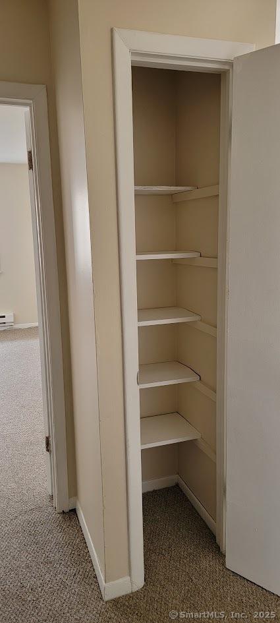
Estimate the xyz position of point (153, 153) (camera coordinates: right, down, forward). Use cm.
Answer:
(7, -81, 221)

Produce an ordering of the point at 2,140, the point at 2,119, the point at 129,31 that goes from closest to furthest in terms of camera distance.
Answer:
the point at 129,31
the point at 2,119
the point at 2,140

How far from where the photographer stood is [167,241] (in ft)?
7.54

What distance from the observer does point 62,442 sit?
2277 mm

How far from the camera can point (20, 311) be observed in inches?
267

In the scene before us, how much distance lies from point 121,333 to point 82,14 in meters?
1.08

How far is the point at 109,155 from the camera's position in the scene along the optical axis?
59.4 inches

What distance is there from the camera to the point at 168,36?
4.99 ft

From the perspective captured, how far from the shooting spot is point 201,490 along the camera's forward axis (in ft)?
7.38

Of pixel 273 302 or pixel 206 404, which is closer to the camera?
pixel 273 302

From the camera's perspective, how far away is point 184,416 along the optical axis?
2.40 metres

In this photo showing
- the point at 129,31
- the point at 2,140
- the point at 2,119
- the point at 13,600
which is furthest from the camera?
the point at 2,140

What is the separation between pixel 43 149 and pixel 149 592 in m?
2.00

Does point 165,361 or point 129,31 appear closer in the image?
point 129,31

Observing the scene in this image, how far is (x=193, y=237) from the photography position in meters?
2.13

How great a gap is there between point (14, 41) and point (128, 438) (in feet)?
5.81

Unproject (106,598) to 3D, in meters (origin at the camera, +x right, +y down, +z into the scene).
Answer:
(-0.14, 1.16, 1.74)

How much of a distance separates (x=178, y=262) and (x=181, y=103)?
78 centimetres

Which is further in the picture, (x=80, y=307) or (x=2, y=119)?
(x=2, y=119)

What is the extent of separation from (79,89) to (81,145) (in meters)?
0.18

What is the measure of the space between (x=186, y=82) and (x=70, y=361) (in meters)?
1.49

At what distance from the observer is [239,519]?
182 cm

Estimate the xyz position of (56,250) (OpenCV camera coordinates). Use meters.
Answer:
(-0.41, -0.30, 2.11)
